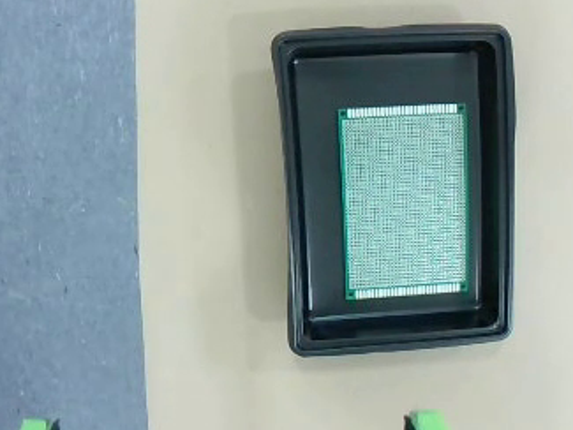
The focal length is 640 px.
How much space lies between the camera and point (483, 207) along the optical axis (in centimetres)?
38.2

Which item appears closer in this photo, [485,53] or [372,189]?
[485,53]

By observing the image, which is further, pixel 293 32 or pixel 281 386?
pixel 281 386

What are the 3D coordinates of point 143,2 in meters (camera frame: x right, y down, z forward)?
(-0.085, -0.130, 0.366)

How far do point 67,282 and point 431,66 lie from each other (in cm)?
111.2

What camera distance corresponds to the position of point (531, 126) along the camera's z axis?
0.38 metres

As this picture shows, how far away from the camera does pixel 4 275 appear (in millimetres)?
1303

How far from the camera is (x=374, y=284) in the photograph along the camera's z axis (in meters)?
0.40

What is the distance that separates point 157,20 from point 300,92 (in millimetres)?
97

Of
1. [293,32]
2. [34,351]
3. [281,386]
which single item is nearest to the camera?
[293,32]

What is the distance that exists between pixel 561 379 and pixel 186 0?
36.0cm

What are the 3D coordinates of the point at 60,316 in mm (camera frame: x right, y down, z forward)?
(-494, 222, 1322)

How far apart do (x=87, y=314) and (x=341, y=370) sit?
1.03m

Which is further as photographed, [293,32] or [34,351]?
[34,351]

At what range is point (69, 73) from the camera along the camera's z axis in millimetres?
1220

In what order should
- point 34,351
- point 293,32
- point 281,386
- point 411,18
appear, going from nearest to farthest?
point 293,32, point 411,18, point 281,386, point 34,351

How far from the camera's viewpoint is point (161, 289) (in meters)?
0.40

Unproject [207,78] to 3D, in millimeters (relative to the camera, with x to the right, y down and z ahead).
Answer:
(-47, -83, 375)

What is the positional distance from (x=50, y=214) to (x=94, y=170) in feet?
0.46

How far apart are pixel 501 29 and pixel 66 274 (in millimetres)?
1154

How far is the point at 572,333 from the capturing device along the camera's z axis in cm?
41.1

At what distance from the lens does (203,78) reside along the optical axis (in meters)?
0.38

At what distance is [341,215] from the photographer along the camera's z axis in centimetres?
39.0
